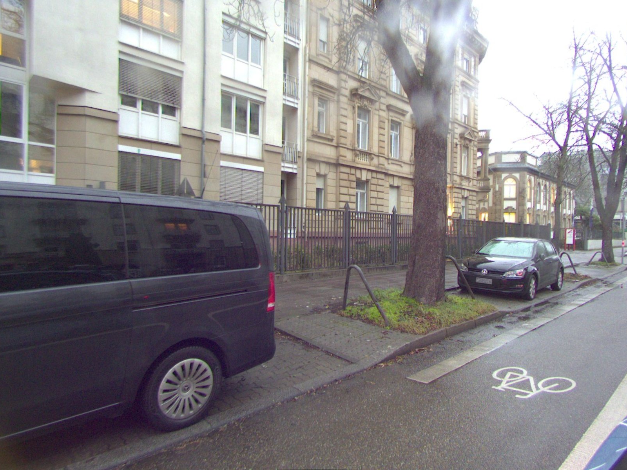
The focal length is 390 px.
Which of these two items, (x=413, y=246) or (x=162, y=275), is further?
(x=413, y=246)

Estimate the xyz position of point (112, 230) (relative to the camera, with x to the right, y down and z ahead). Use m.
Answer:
(-1.42, -0.03, 2.78)

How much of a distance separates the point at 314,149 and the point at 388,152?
616cm

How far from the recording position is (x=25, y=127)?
1432 cm

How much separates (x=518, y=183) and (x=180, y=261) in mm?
43249

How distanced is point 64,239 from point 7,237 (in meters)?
0.29

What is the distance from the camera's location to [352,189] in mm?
20630

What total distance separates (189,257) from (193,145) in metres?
12.5

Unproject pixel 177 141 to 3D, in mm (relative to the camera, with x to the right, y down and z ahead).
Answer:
(-5004, -3338, 14433)

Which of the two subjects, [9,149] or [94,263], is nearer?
[94,263]

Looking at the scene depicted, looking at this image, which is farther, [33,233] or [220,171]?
[220,171]

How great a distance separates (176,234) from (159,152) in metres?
12.0

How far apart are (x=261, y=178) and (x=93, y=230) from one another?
47.2 feet

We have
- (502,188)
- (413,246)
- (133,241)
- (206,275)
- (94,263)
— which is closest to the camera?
(94,263)

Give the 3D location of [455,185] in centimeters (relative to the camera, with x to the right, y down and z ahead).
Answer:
(1056, -357, 2859)

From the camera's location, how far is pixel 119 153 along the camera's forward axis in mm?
13007

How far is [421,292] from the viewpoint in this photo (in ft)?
23.1

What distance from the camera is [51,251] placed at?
100.0 inches

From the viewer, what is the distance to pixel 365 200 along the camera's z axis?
22134 mm

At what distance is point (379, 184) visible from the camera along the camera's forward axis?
22250 millimetres

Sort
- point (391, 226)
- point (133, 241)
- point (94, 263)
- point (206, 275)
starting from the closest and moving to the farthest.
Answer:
1. point (94, 263)
2. point (133, 241)
3. point (206, 275)
4. point (391, 226)

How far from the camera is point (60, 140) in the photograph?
40.0 feet

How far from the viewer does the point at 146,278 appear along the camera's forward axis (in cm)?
289
